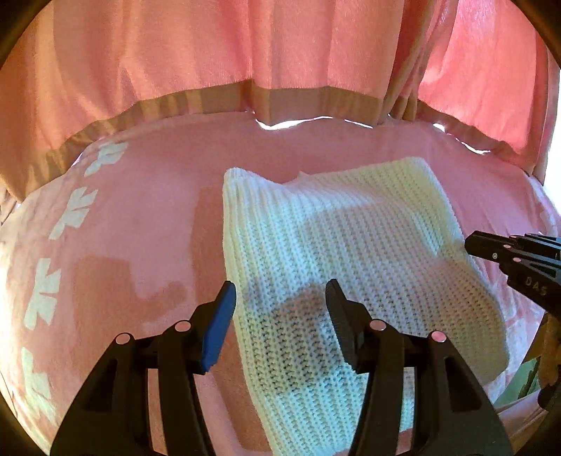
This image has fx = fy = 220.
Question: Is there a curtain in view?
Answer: Yes, a curtain hangs across the top of the view.

Question: Tell me the distance from the viewpoint to the spot at 365,78. Report lengths in m.
Answer: ~0.325 m.

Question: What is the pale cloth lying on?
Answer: the pink bedspread

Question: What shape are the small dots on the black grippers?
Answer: The small dots are round.

